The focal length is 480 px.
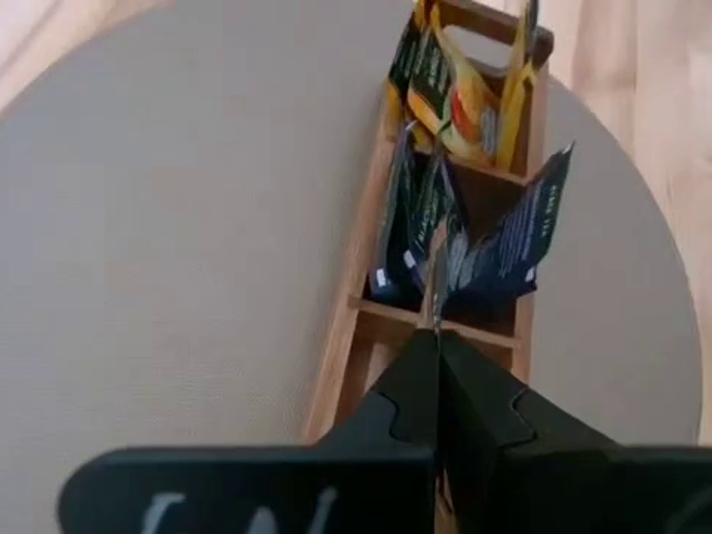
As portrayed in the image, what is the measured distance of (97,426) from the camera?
19.1 centimetres

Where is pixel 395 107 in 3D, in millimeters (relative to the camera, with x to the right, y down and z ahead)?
(17, -68, 204)

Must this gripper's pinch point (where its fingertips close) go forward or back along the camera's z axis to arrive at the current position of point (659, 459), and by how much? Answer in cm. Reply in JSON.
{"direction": "back", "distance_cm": 7.6}

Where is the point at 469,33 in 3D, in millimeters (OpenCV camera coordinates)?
(58, -120, 242)

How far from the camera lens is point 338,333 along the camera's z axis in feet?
0.557

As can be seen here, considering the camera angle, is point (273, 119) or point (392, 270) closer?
point (392, 270)

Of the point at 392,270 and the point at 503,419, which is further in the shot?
the point at 392,270

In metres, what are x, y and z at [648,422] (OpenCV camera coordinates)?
(0.149, 0.079, 0.232)

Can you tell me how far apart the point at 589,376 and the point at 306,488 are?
0.782ft

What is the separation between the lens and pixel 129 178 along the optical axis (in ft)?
0.758

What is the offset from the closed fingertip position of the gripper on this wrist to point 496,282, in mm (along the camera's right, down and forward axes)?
(35, -14, 73)

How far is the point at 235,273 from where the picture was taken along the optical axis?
0.732 feet

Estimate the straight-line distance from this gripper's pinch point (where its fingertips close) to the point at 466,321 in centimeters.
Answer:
9.3

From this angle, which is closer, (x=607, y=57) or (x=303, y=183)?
(x=303, y=183)

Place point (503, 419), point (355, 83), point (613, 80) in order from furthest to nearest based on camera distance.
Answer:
point (613, 80), point (355, 83), point (503, 419)

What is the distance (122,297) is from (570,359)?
0.212 metres

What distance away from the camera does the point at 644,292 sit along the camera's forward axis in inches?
10.24

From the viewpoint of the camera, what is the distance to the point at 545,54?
0.232 meters

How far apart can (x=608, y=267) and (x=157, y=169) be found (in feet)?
0.798

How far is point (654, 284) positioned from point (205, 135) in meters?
0.260

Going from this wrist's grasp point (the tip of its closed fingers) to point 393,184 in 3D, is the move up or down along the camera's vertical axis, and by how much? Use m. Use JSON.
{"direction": "up", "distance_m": 0.051}

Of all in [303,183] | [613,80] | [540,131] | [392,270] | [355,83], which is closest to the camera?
[392,270]

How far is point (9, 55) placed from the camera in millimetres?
244

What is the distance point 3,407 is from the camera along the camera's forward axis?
18.8 centimetres

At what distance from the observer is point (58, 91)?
9.49 inches

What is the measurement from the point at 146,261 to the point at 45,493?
0.094 m

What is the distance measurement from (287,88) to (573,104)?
0.184 m
